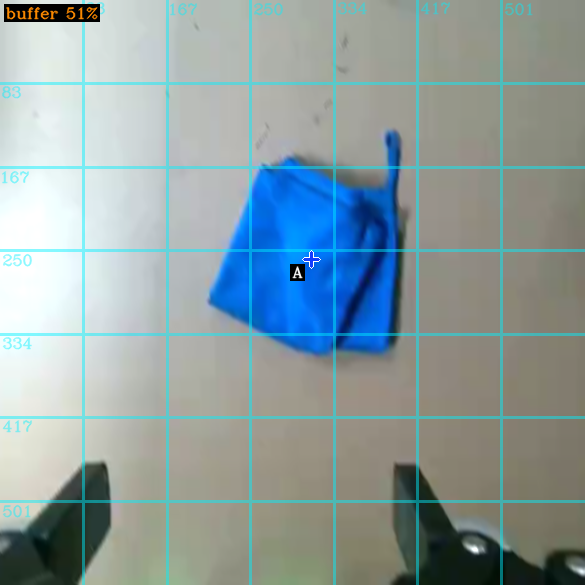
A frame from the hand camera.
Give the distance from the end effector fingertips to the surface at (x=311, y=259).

Roughly 10.5 inches

